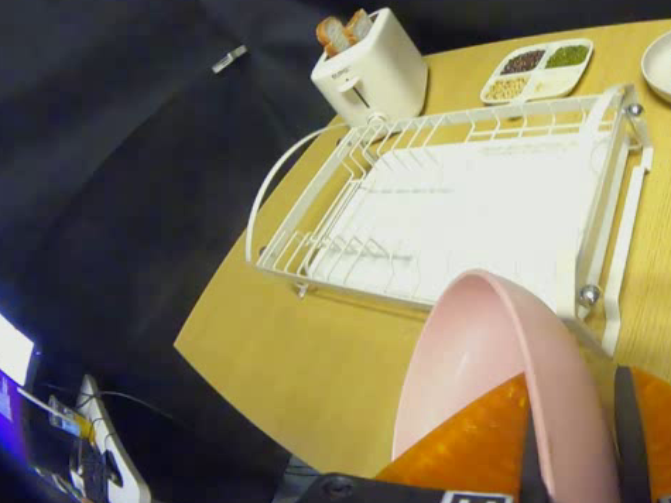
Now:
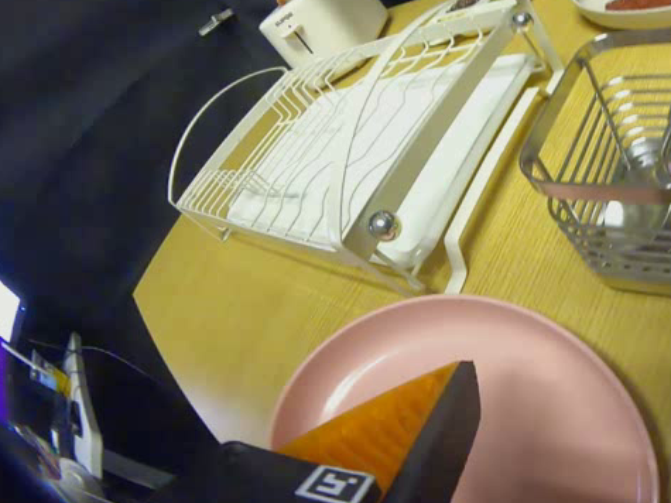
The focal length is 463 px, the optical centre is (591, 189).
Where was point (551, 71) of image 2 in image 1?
[643, 148]
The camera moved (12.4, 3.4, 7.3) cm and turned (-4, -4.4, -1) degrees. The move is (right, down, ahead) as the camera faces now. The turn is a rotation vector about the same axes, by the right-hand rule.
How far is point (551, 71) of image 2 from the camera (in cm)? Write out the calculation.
In image 1: (643, 148)
Lens distortion: too large to triangulate
Depth ~ 38.6 cm
